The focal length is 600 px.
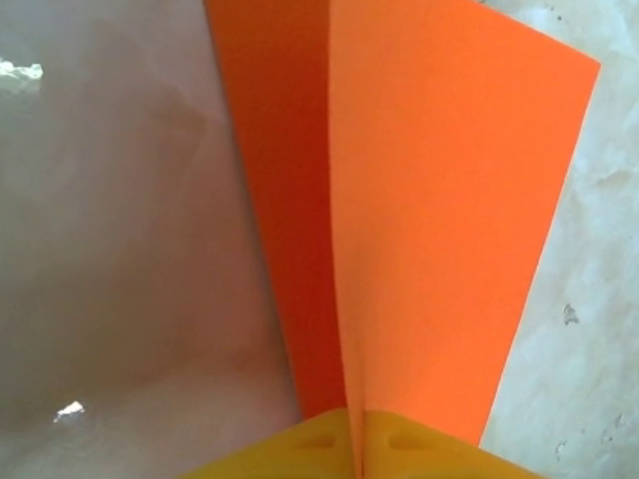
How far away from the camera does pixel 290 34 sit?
4.01 inches

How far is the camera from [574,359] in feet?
0.662

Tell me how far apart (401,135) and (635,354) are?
0.170 meters

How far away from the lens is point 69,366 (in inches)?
3.85

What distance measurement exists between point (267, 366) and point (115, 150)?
53 millimetres

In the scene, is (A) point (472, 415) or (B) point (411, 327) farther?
(A) point (472, 415)

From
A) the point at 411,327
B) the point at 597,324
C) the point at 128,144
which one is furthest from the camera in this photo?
the point at 597,324

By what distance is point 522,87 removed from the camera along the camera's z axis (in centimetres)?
14.5

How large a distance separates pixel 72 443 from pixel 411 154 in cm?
8.3

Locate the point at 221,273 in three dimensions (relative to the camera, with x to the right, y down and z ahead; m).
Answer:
(-0.017, 0.006, 0.110)

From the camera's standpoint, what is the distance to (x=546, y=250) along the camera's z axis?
17.4 cm

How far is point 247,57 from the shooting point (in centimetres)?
9.9

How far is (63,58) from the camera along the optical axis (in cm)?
8.5

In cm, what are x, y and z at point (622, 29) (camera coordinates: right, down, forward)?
(8.9, -6.2, 16.9)

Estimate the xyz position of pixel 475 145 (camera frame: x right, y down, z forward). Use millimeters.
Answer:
(37, -22, 140)

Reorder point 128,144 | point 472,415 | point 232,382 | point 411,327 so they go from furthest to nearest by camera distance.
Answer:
point 472,415 → point 411,327 → point 232,382 → point 128,144

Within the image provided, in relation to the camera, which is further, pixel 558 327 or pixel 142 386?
pixel 558 327

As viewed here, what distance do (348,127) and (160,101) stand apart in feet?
0.118

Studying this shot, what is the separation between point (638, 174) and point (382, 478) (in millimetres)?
170

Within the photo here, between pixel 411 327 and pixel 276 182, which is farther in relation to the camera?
pixel 411 327

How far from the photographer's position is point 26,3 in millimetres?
80

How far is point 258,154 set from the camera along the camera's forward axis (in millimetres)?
105
